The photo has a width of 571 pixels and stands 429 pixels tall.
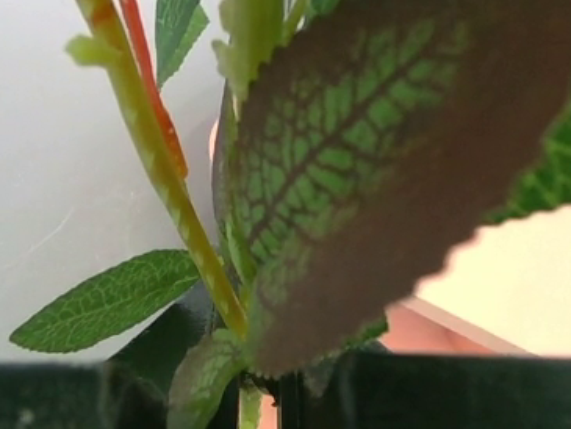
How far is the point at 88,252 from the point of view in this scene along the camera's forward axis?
0.511m

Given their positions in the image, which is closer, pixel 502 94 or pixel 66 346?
pixel 502 94

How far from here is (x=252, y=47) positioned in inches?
2.76

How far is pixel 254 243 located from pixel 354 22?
29mm

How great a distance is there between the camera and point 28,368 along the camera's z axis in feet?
0.112

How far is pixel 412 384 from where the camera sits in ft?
0.112

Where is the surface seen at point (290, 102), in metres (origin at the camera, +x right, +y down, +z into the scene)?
(0.000, -0.012, 0.065)

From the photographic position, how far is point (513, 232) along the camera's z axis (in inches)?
16.38

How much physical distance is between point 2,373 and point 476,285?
1.231 ft

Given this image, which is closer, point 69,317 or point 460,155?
point 460,155

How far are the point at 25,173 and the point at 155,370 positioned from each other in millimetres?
368

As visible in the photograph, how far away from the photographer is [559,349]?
1.170ft

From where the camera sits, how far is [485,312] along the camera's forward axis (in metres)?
0.370

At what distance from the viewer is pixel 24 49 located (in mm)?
361

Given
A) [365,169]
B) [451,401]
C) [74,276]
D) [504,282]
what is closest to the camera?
[451,401]

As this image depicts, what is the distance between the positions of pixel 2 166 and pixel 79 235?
115 millimetres

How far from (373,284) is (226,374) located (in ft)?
0.094

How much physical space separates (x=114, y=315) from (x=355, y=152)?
0.082m

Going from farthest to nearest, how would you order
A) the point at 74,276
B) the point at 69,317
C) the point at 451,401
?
the point at 74,276, the point at 69,317, the point at 451,401

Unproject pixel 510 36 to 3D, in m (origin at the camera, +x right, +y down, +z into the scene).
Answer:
(0.018, -0.014, 0.049)

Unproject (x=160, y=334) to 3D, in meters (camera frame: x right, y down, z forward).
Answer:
(-0.019, 0.018, 0.092)

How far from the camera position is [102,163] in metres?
0.476

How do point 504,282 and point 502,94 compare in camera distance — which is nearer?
point 502,94
